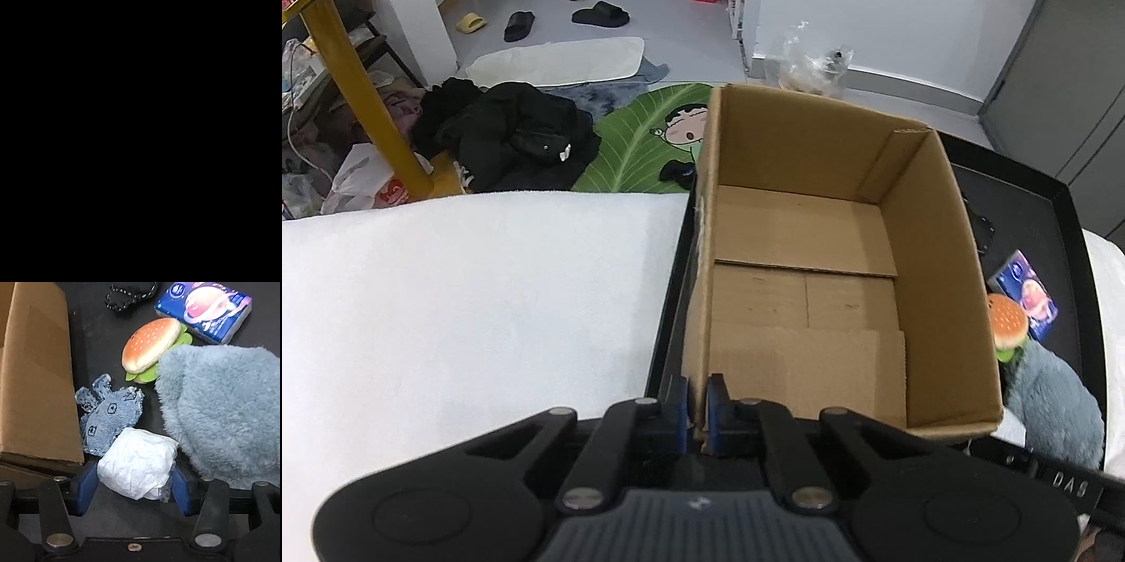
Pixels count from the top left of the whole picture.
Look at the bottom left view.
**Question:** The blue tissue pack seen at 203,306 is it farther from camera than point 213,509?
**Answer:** yes

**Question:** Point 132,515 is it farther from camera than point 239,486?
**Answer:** yes

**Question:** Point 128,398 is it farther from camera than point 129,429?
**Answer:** yes

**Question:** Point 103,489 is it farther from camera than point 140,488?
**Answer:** yes

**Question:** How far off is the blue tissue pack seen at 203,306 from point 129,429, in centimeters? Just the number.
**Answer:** 12.3

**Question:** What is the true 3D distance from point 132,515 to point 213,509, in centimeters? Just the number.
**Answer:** 12.0

